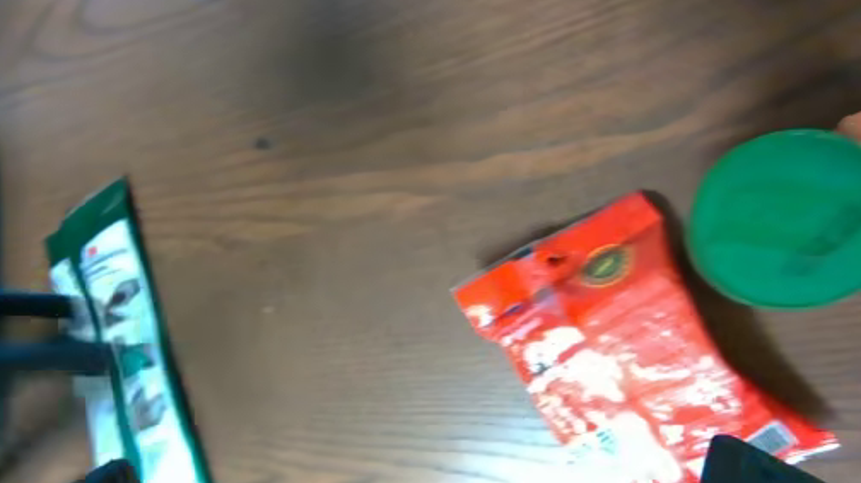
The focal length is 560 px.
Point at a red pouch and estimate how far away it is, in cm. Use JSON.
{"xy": [581, 304], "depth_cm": 28.0}
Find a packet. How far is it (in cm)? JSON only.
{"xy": [137, 422], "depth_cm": 47.6}
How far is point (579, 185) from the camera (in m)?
0.315
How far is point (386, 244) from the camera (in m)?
0.373
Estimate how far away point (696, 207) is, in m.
0.216
